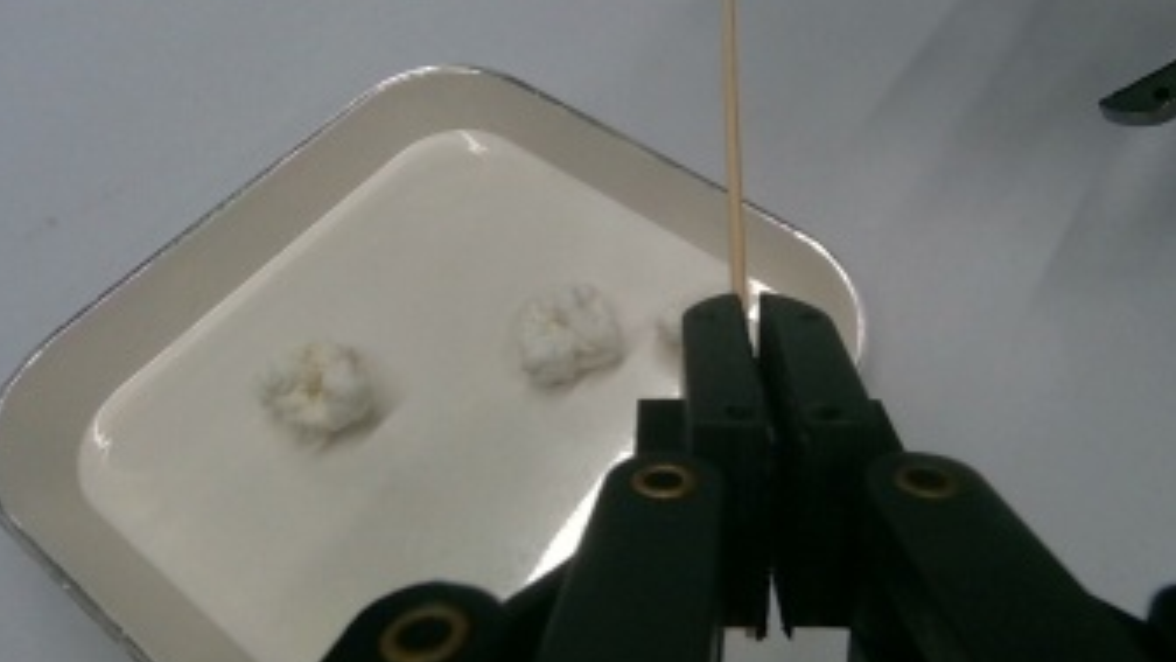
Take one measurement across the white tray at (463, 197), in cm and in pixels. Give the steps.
Actual size ≈ 15.3 cm
Edges: (91, 613), (671, 161)
Size in the image = √((671 - 91)² + (613 - 161)²) = 735 px
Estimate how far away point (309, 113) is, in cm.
22.9
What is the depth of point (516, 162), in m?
0.22
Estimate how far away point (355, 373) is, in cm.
17.1
